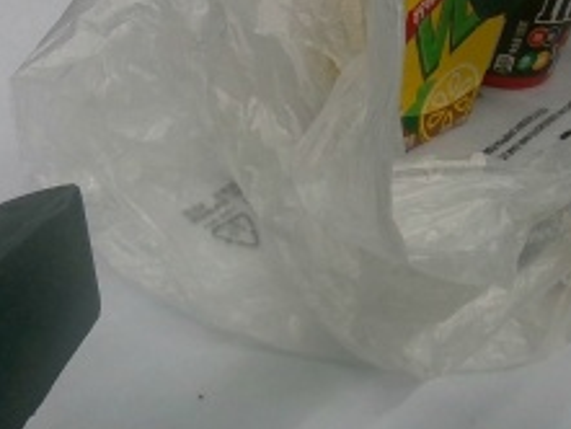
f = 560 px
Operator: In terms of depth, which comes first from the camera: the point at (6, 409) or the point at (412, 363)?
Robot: point at (6, 409)
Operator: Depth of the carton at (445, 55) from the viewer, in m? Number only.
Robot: 0.210
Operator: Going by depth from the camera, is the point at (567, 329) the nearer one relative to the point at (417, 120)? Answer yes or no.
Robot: Yes
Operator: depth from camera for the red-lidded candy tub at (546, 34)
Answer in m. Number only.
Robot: 0.254
